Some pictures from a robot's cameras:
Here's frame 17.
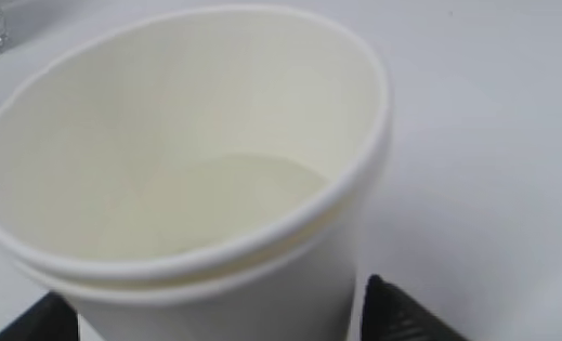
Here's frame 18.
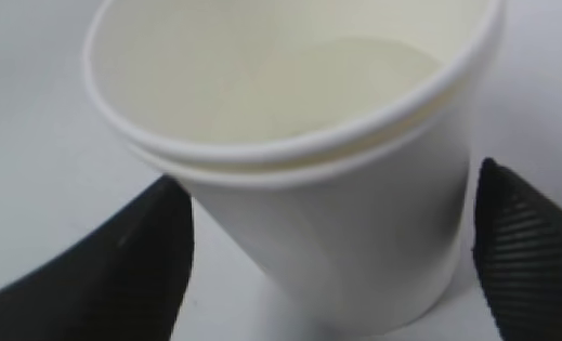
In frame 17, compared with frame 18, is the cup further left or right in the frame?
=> left
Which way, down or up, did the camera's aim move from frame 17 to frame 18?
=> down
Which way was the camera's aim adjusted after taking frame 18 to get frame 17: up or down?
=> up
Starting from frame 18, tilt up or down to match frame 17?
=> up
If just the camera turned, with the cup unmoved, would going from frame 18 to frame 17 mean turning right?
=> yes
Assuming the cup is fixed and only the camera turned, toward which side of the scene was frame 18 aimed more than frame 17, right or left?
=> left
